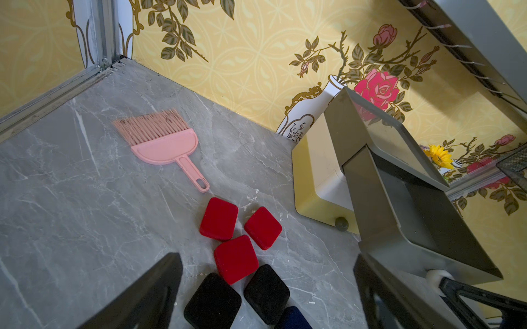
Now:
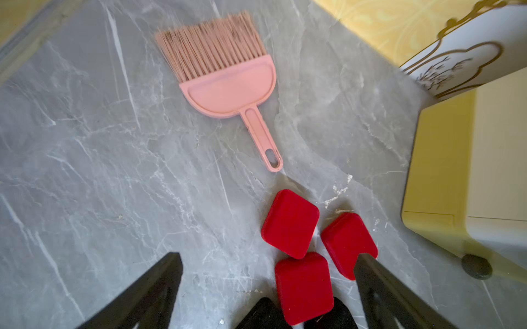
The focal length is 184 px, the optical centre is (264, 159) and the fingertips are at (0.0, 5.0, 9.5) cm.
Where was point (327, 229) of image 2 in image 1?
[247, 222]
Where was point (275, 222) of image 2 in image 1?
[208, 218]
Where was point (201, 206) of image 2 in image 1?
[151, 220]
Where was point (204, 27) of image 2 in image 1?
[146, 116]
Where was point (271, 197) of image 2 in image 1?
[204, 208]
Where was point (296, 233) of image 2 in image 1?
[223, 222]
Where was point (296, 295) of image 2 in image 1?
[230, 262]
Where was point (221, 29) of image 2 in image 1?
[158, 117]
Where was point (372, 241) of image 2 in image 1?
[279, 224]
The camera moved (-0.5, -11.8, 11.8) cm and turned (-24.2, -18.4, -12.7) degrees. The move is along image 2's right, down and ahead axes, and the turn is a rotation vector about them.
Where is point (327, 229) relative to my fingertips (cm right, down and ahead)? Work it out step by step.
Same point in image 1: (247, 222)
Lens distortion: small
With the camera's turn undone = (247, 222) rotated by (24.2, 18.4, 12.7) degrees = (302, 144)
Disparity in y = 144 - 229 = -85 px
Pixels from centre = 144 - 159 = -15 px
Depth = (focal length * move down - pixels from centre * move ahead) / disparity = (184 * (-11.8) - (-15) * 11.8) / (-85) = (-2171.2 - (-177)) / (-85) = -1994.2 / (-85) = 23.5 cm
Right of the camera ~ 7.9 cm
Down from the camera ~ 8.4 cm
From the fingertips = (right, down, depth) - fingertips = (7.9, 8.4, 23.5) - (0.0, 5.0, 9.5) = (7.9, 3.4, 14.0) cm
If I closed now, would that point be between the fingertips? no
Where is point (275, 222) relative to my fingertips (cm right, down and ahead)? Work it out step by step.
Same point in image 1: (208, 218)
Lens distortion: small
With the camera's turn undone = (208, 218) rotated by (24.2, 18.4, 12.7) degrees = (268, 131)
Disparity in y = 131 - 222 = -91 px
Pixels from centre = 131 - 159 = -28 px
Depth = (focal length * move down - pixels from centre * move ahead) / disparity = (184 * (-11.8) - (-28) * 11.8) / (-91) = (-2171.2 - (-330.4)) / (-91) = -1840.8 / (-91) = 20.2 cm
Right of the camera ~ 1.1 cm
Down from the camera ~ 6.5 cm
From the fingertips = (right, down, depth) - fingertips = (1.1, 6.5, 20.2) - (0.0, 5.0, 9.5) = (1.1, 1.5, 10.7) cm
If I closed now, would that point be between the fingertips? no
